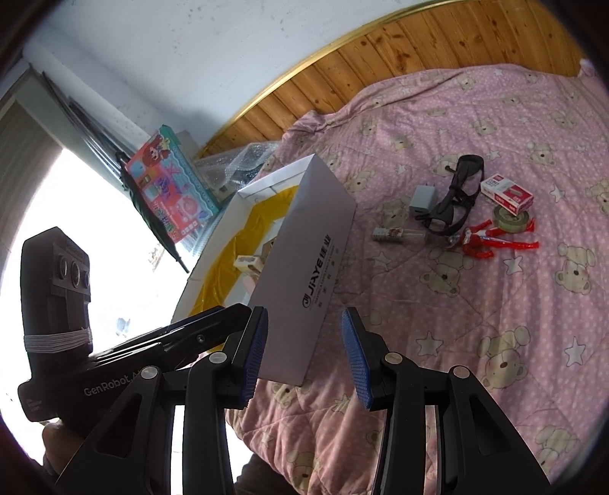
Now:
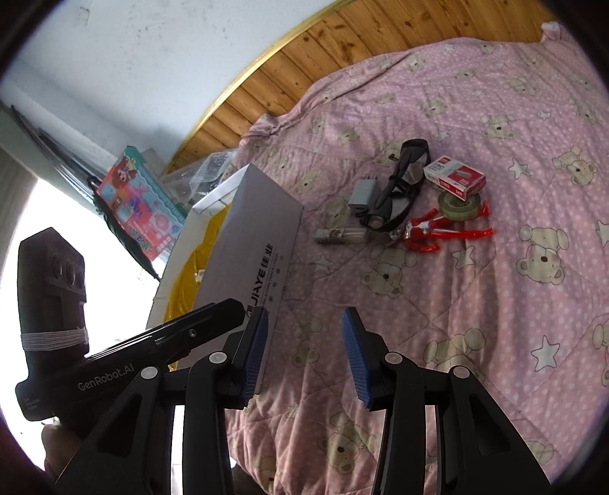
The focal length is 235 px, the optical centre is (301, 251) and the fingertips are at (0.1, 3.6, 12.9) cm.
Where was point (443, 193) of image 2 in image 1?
[497, 207]
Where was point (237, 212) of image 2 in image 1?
[302, 198]
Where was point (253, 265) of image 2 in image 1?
[312, 255]
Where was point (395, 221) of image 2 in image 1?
[455, 227]
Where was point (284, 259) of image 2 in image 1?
[339, 253]
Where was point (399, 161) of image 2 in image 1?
[456, 173]
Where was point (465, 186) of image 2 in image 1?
[518, 202]
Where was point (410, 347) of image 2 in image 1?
[467, 341]
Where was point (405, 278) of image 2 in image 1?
[462, 280]
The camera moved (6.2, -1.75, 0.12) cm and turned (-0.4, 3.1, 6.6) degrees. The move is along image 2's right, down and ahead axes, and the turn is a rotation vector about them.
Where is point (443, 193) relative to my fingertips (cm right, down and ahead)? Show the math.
In image 1: (497, 207)
Lens distortion: too large to triangulate
Depth by eye ≈ 21.2 cm
Right of the camera ≈ 15.2 cm
Down from the camera ≈ -6.2 cm
From the fingertips = (right, down, depth) - fingertips = (15.2, -6.2, 21.2) - (0.1, 3.6, 12.9) = (15.1, -9.8, 8.3) cm
Would the fingertips close on that exact spot? no
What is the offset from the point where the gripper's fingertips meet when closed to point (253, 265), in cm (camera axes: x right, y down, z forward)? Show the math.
In image 1: (312, 255)
Lens distortion: small
Without the rotation = (312, 255) rotated by (0.4, -3.1, -6.6) degrees = (300, 253)
Disparity in x = 300 - 253 = 47 px
Pixels from centre = 300 - 301 = -1 px
Depth = (focal length × move right - pixels from centre × move ahead) / disparity = (235 × 6.2 - (-1) × 0.12) / 47 = (1457 - (-0.12)) / 47 = 1457.12 / 47 = 31.0 cm
Right of the camera ≈ -6.5 cm
Down from the camera ≈ 1.9 cm
From the fingertips = (right, down, depth) - fingertips = (-6.5, 1.9, 31.0) - (0.1, 3.6, 12.9) = (-6.6, -1.7, 18.1) cm
Would the fingertips close on that exact spot? no
